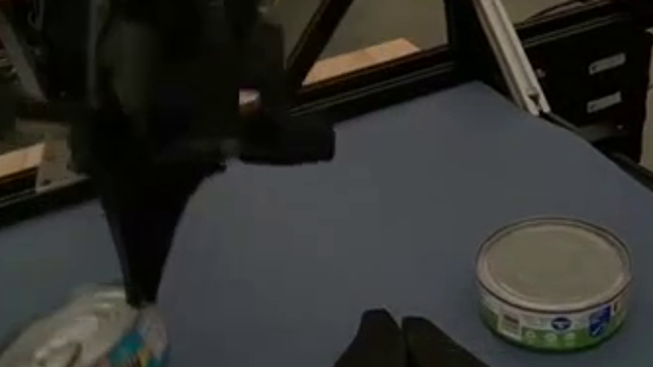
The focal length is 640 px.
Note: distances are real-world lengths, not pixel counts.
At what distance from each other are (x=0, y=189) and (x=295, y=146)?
41.0cm

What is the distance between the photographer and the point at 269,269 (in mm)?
452

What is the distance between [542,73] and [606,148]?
0.645 feet

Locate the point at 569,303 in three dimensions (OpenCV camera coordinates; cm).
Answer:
(12.6, 6.2, 32.0)

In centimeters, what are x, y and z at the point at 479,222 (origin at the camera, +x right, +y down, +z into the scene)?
(11.0, 2.9, 45.2)

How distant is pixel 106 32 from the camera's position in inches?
11.26

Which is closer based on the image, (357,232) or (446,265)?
(446,265)

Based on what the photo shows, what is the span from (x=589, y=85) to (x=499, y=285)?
44.1cm

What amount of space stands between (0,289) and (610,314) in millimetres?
441

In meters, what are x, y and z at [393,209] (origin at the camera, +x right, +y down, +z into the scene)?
(0.052, 0.020, 0.490)

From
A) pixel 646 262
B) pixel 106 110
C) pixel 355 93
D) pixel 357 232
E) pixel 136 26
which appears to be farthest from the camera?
pixel 355 93

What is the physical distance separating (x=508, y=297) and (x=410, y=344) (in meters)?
0.26

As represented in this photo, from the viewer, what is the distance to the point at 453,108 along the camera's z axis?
0.62 meters

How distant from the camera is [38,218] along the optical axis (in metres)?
0.59

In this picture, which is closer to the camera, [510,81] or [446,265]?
[446,265]

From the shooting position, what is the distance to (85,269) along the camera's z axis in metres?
0.50

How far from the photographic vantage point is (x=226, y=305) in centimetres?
42.8

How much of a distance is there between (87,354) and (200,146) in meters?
0.11

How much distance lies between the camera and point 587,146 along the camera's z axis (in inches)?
20.10

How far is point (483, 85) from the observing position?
0.65m

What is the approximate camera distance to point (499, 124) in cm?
57.5

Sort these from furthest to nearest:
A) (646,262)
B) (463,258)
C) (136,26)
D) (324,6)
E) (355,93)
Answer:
(355,93) > (324,6) > (463,258) > (646,262) > (136,26)

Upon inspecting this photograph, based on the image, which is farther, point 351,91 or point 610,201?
point 351,91
